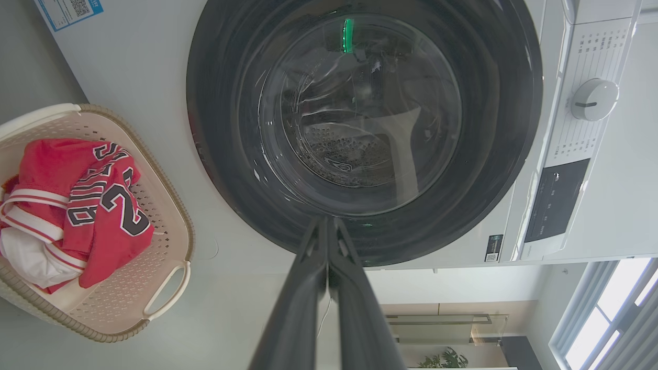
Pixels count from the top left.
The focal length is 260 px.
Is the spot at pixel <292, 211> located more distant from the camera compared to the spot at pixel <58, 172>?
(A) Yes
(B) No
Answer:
(A) Yes
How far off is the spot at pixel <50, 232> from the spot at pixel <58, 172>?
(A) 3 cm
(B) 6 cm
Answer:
(B) 6 cm
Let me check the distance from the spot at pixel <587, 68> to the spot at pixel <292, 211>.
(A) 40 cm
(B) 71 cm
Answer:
(A) 40 cm
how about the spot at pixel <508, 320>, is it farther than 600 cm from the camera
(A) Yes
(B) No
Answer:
(B) No
